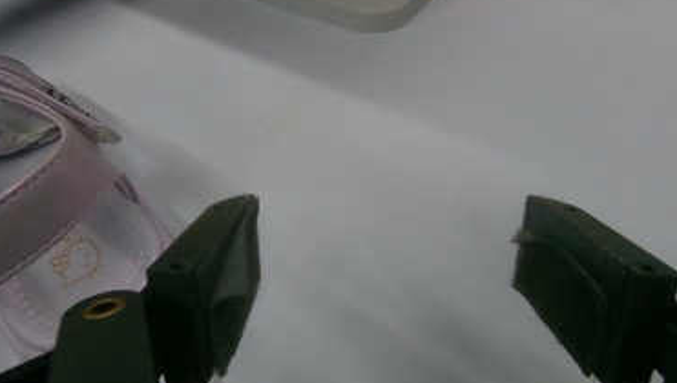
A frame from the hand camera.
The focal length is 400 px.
By what amount is pixel (137, 39) deeper than pixel (331, 372)? Tell me briefly. Seen from the camera, pixel (137, 39) lies further off than pixel (331, 372) by about 12.4 centimetres.
Please compare pixel (287, 24) and pixel (159, 316) and say which is nearer to the camera. Tell me briefly. Looking at pixel (287, 24) and pixel (159, 316), what sits nearer the lens is pixel (159, 316).
What depth does the camera see pixel (163, 181) at? Tell me briefly. The z-distance from the camera to pixel (163, 181) is 17.3 centimetres.
Which is nearest the camera out of pixel (84, 248) and pixel (274, 6)? Tell me briefly. In the comparison between pixel (84, 248) and pixel (274, 6), the closer to the camera is pixel (84, 248).
